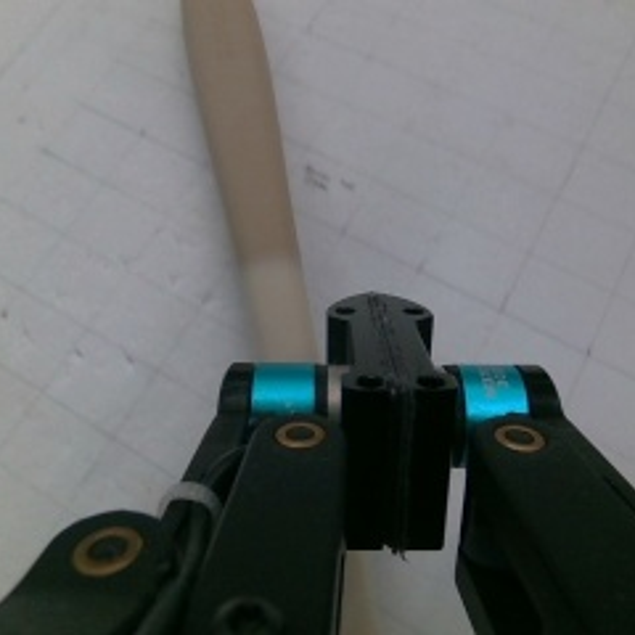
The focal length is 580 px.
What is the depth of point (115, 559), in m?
0.052
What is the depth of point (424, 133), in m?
0.172
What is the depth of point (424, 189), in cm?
16.6
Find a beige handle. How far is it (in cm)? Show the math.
Pixel: (257, 146)
Opposite edges: (219, 185), (284, 172)
Apparent size = √((284 − 219)² + (185 − 172)²) = 66 px
Real size ≈ 1.9 cm
Depth = focal length × real size ÷ apparent size = 580 × 1.9 ÷ 66 = 16.7 cm
